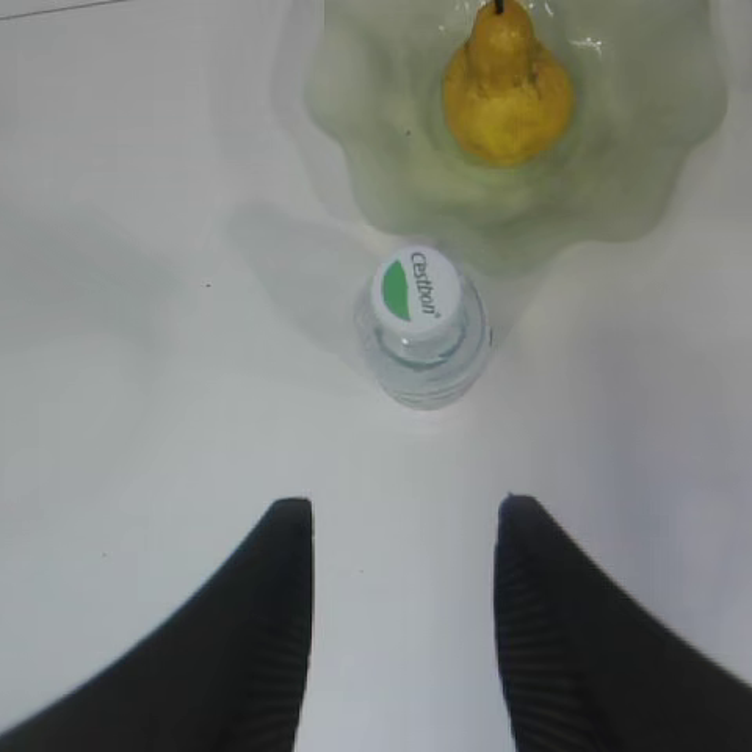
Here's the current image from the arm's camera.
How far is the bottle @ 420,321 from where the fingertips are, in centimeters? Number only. 14.7
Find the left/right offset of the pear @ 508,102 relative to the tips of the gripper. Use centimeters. right 5.7
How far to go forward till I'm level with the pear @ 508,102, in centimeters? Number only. 31.4
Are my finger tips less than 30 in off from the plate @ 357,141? yes
